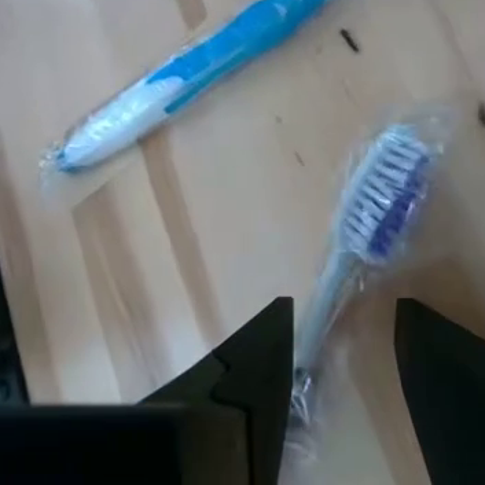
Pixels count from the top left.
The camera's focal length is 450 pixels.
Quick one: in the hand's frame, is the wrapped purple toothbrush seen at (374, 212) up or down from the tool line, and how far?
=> The up/down offset of the wrapped purple toothbrush seen at (374, 212) from the tool axis, in the gripper's own frame, is 0.9 inches up.
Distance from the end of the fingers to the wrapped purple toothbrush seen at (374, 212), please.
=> Around 1.0 inches to the wrapped purple toothbrush seen at (374, 212).
